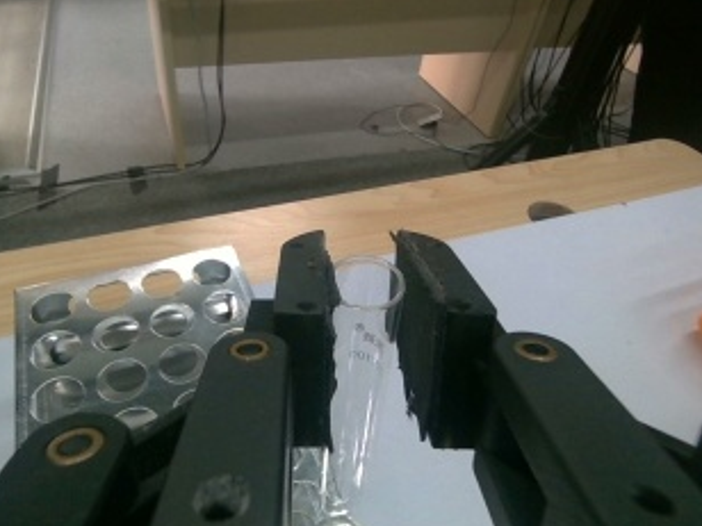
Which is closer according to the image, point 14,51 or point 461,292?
point 461,292

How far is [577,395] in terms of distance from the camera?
66mm

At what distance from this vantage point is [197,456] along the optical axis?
0.052m

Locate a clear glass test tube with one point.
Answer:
(358, 344)

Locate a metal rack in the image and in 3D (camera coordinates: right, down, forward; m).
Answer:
(124, 335), at (-0.096, 0.031, 0.201)

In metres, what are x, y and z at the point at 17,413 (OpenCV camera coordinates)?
(-0.123, 0.056, 0.171)

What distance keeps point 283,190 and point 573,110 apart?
858mm

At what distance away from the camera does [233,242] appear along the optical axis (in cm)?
38.5

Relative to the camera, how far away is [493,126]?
1865 millimetres

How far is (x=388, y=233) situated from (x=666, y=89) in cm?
119.3

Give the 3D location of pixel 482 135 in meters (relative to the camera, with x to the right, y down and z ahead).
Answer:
(0.498, -0.490, 1.950)

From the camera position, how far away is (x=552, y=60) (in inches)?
65.03

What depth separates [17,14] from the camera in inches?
92.92

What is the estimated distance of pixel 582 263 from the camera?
0.388 meters

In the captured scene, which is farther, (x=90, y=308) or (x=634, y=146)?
(x=634, y=146)

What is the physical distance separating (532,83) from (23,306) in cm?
181.3

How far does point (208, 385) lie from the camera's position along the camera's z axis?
64 millimetres

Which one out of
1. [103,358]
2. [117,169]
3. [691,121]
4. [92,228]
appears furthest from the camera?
[117,169]

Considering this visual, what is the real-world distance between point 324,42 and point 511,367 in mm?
1492
